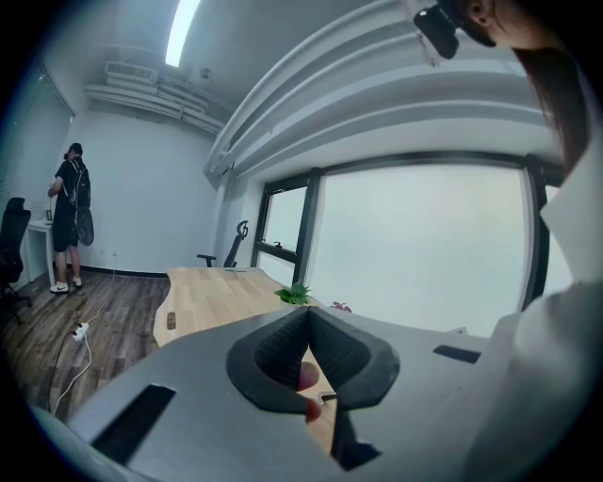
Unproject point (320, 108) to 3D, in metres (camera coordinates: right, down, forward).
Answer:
(0.123, -0.934, 0.796)

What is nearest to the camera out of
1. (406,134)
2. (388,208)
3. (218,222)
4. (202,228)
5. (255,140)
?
(406,134)

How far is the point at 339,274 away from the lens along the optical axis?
1125 millimetres

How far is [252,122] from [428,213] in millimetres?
2106

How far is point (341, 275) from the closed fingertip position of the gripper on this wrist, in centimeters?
107.4

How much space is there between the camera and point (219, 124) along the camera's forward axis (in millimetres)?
1747

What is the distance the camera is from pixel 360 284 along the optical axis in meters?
0.996

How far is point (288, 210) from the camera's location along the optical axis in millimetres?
1609

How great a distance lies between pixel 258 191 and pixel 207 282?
4.741 ft

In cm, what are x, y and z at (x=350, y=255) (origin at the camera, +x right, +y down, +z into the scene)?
(36.4, 12.6, 108.1)

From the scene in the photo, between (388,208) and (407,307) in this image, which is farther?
(388,208)

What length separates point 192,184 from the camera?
204.5 cm

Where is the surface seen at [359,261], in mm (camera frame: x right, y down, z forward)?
(421, 164, 1026)

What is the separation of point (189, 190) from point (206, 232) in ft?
2.660

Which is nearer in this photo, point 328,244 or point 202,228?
point 328,244

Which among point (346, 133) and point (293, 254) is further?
point (293, 254)

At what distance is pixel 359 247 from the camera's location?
103.7 centimetres

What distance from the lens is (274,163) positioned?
1.337 meters

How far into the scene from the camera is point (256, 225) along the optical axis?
1.914 metres

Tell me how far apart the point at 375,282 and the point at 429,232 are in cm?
49.0

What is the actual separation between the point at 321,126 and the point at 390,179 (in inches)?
26.25

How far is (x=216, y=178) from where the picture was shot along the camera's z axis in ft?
7.659

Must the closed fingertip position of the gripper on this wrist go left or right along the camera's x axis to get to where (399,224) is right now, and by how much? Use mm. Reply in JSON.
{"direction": "right", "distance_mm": 638}

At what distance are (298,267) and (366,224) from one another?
0.695m

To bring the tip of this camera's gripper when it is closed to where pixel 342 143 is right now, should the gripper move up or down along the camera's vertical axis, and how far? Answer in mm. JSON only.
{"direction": "up", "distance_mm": 710}

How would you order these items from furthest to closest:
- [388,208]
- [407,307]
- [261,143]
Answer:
1. [261,143]
2. [388,208]
3. [407,307]

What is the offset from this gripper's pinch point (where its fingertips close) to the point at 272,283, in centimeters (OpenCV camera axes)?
(-23.0, 26.7, 87.9)
